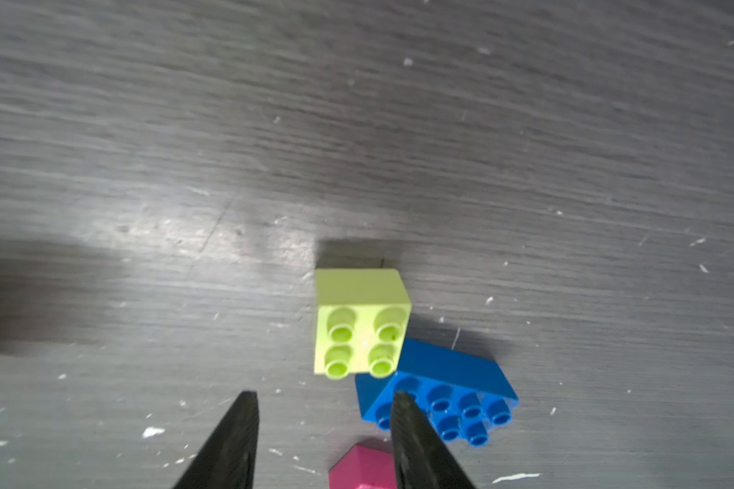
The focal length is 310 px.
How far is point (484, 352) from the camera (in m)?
0.150
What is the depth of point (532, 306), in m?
0.137
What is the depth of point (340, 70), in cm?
8.6
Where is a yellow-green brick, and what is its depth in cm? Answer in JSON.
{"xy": [362, 297], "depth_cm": 10.7}
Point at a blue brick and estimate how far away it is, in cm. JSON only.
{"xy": [461, 389], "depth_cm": 13.0}
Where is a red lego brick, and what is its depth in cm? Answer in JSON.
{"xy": [362, 474], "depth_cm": 16.7}
